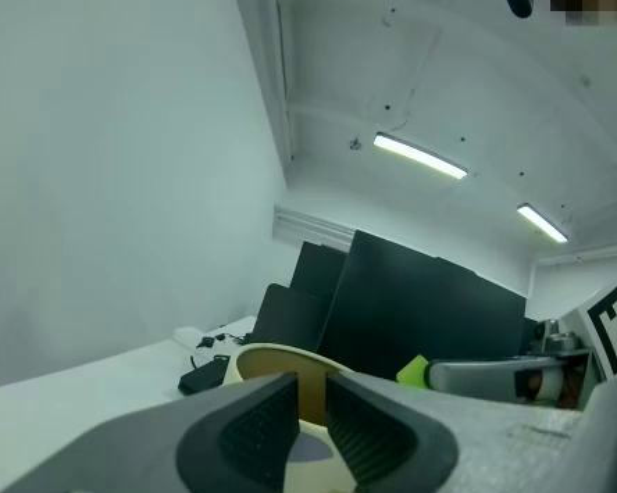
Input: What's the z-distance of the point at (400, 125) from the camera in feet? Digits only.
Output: 8.2
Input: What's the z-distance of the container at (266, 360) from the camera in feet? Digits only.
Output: 0.8
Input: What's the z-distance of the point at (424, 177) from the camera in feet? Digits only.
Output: 10.0
